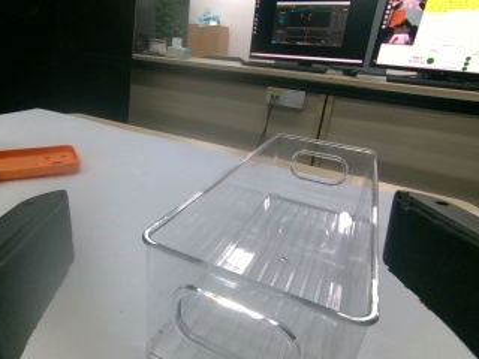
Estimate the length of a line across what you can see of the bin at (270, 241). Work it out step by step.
Real span ~ 10.4 cm
Edges: (145, 246), (377, 246)
Span in pixels = 377 - 145 = 232 px
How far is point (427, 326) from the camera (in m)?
0.210
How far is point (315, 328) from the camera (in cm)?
11.5
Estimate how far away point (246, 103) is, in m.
1.577
